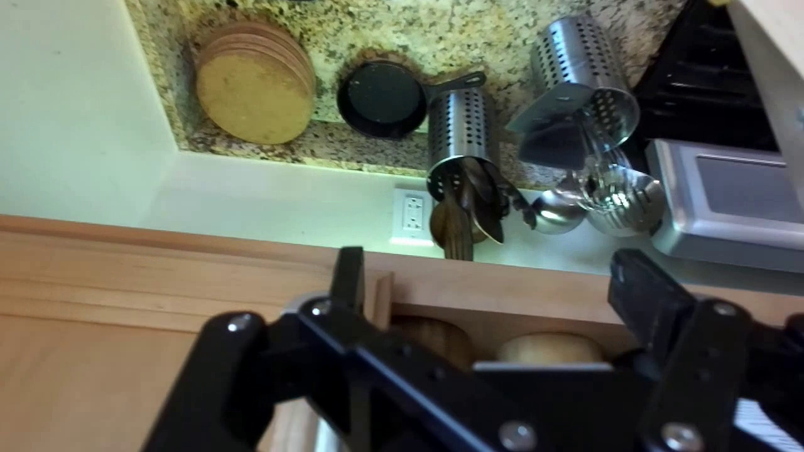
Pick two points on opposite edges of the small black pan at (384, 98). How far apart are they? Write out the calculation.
Physical span ≈ 11.5 cm
Opposite edges: (405, 135), (413, 74)
Span in the image = sqrt((413 - 405)^2 + (135 - 74)^2) = 62 px
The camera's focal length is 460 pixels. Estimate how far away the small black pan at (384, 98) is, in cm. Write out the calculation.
Distance from the camera = focal length * physical span / span in the image = 460 * 11.5 / 62 = 85.3 cm
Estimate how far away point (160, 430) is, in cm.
7.8
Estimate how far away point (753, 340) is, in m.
0.112
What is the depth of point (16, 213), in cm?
48.3
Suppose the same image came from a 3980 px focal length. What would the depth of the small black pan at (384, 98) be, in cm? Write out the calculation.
Distance from the camera = focal length * physical span / span in the image = 3980 * 11.5 / 62 = 738.2 cm
